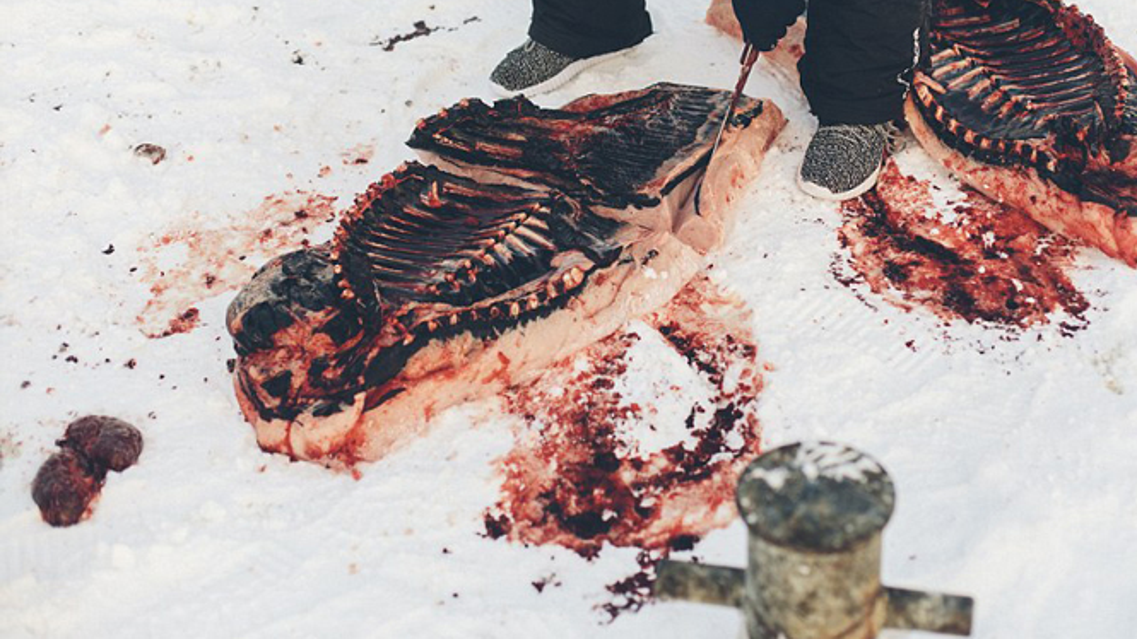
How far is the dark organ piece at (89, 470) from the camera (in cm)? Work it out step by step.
Opposite edges: (129, 422), (41, 519)
Physical size ≈ 27.7 cm
Size in pixels = √((129 − 41)² + (519 − 422)²) = 131 px
Focal length ≈ 1170 px
Distance from the camera = focal length × physical size / size in pixels = 1170 × 27.7 / 131 = 247.4 cm
